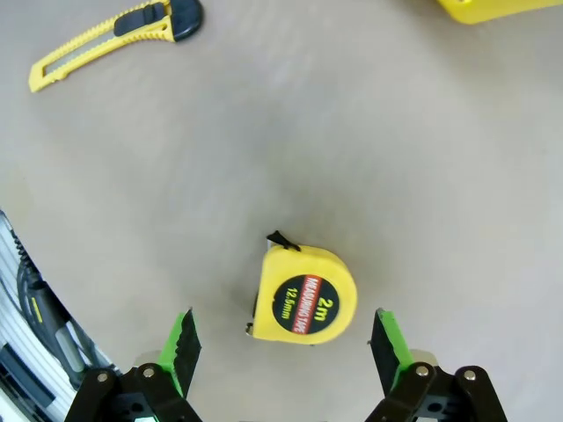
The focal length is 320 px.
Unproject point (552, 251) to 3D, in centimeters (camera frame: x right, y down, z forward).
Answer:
(21.0, 2.6, 18.2)

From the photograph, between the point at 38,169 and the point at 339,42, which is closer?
the point at 339,42

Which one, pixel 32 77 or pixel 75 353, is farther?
pixel 75 353

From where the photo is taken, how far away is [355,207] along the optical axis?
0.18 meters

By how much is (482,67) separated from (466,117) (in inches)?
1.49

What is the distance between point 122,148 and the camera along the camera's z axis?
0.19 meters

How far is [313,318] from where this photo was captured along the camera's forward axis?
0.588ft

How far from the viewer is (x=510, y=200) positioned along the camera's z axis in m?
0.18

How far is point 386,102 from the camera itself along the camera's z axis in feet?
0.56

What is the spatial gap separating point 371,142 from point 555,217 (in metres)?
0.16

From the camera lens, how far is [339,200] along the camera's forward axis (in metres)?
0.18

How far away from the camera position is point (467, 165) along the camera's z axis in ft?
0.57

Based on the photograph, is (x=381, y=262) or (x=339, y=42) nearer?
(x=339, y=42)

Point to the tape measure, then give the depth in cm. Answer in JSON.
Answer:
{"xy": [306, 295], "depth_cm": 17.6}

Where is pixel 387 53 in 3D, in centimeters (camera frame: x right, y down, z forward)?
(6.2, -9.8, 16.3)

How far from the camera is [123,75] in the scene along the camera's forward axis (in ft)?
0.57

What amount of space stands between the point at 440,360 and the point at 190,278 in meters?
0.20

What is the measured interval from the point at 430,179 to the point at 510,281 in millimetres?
106
